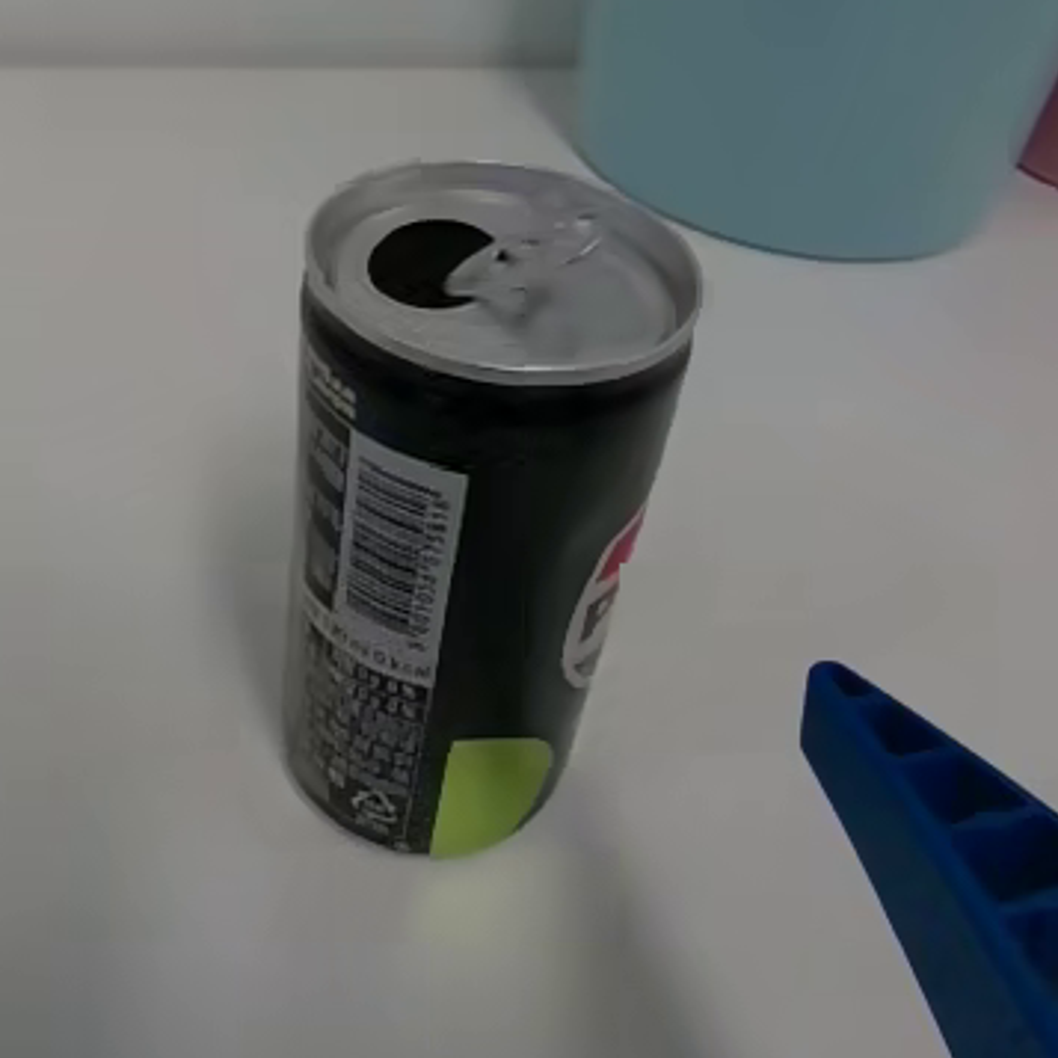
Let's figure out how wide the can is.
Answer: 0.048 m.
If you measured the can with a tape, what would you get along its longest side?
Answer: 0.111 m.
